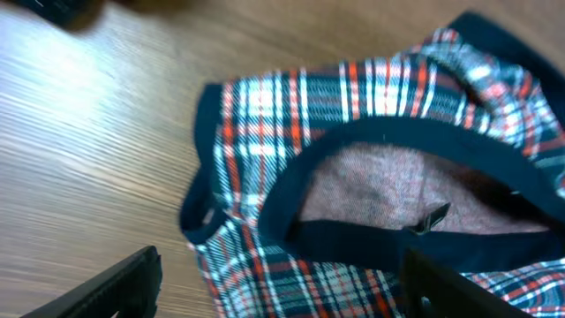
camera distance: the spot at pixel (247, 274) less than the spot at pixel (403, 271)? nope
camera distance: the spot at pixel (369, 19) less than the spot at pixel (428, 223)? nope
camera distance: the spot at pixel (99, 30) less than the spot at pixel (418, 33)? yep
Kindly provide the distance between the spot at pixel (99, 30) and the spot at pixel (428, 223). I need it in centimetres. Best guess: 25.7 centimeters.
